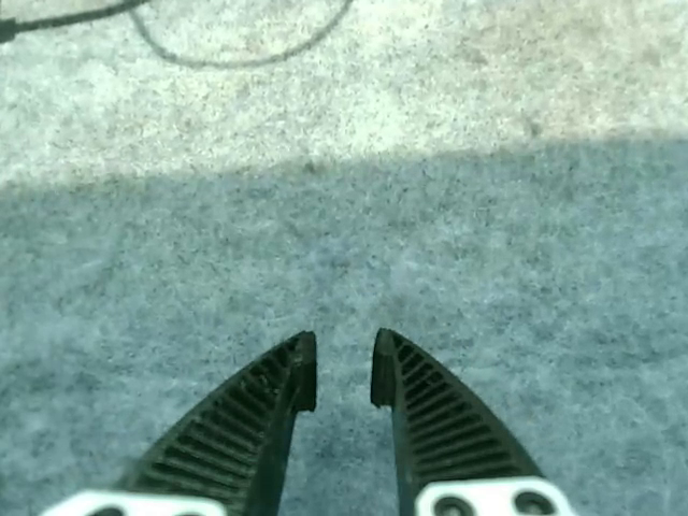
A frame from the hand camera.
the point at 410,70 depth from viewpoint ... 6.8 inches
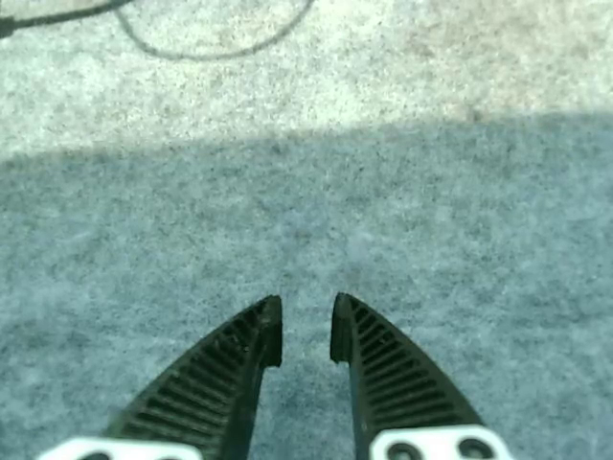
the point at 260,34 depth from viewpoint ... 7.1 inches
